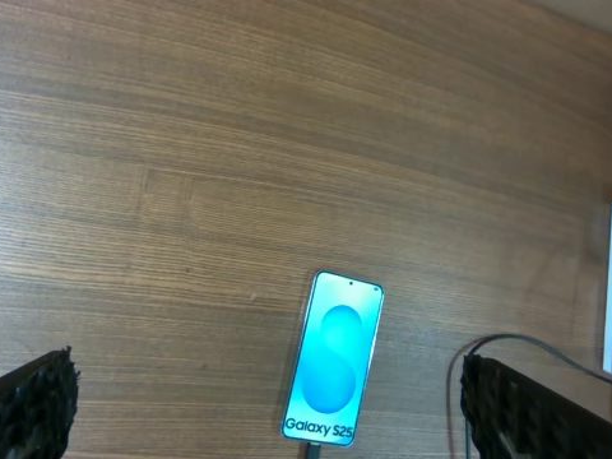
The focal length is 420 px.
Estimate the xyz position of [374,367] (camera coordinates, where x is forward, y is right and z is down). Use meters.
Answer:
(0.389, 0.063, 0.129)

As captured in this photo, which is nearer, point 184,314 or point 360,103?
point 184,314

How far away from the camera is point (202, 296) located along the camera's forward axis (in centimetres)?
33.7

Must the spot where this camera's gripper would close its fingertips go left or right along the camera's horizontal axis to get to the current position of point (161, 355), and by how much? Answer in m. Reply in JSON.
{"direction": "left", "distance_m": 0.108}

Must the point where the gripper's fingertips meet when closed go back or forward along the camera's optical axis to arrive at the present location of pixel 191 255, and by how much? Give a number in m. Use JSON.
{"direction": "forward", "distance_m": 0.243}

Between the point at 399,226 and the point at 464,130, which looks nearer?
the point at 399,226

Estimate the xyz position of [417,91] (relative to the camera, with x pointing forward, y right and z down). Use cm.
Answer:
(43.5, 11.4, -14.3)

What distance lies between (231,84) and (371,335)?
259 mm

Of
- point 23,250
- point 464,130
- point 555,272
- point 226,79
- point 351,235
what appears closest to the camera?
point 23,250

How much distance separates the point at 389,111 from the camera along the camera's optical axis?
16.54 inches

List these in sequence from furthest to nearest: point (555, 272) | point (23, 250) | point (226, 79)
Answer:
point (555, 272)
point (226, 79)
point (23, 250)

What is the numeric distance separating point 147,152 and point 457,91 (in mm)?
328

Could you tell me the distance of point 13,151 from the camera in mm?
296

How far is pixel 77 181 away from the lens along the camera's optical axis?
0.310 metres

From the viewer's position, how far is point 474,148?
45.6cm

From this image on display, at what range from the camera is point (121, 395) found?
308 mm

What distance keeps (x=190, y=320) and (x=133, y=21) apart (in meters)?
0.255

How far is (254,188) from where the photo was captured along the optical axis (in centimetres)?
36.2

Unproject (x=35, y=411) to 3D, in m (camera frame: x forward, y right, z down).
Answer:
(0.077, -0.053, 0.036)

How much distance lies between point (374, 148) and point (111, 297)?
0.273 m

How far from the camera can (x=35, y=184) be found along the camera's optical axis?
299 millimetres

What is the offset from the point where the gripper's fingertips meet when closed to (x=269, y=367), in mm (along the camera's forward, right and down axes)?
(258, -24, 85)

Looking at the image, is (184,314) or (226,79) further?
(226,79)

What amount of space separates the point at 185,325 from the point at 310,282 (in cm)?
11.5

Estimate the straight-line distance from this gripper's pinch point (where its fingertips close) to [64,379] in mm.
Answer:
47

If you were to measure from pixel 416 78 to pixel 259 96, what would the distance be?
172mm

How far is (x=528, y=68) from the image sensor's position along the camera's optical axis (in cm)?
49.5
